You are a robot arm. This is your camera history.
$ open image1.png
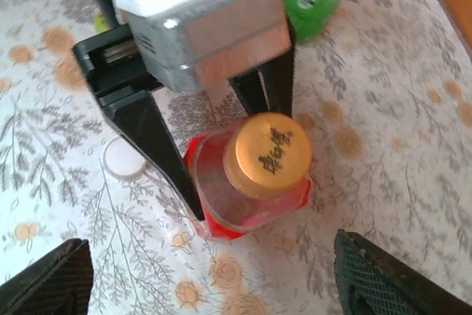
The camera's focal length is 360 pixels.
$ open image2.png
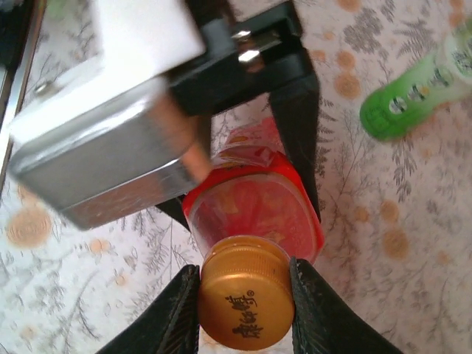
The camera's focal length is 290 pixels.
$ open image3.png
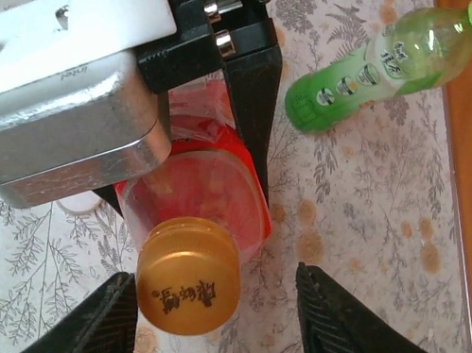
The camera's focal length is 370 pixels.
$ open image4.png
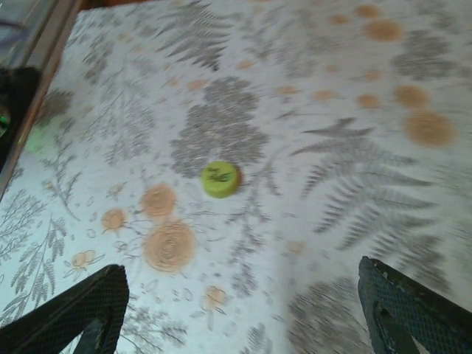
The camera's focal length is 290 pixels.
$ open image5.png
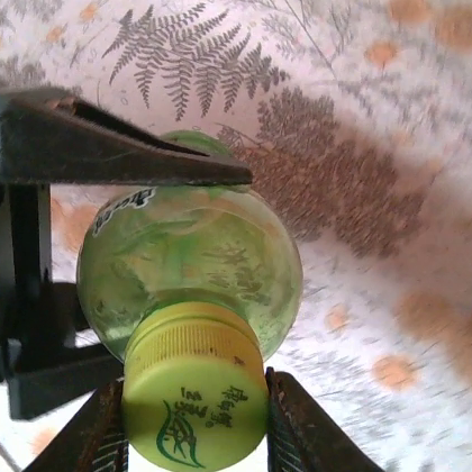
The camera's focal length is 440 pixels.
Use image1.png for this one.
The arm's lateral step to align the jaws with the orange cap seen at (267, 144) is 20 millimeters to the right.
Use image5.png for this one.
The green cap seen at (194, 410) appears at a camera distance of 85 millimeters.
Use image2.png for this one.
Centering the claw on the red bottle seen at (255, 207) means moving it 6 millimeters to the right and 2 millimeters up.
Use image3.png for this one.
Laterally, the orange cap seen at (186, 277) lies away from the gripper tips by 8 millimeters to the left.
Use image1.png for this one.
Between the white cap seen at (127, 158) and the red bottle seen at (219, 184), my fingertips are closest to the red bottle.
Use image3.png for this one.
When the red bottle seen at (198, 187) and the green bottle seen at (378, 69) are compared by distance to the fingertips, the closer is the red bottle.
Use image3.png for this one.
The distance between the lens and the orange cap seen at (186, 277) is 97 millimeters.
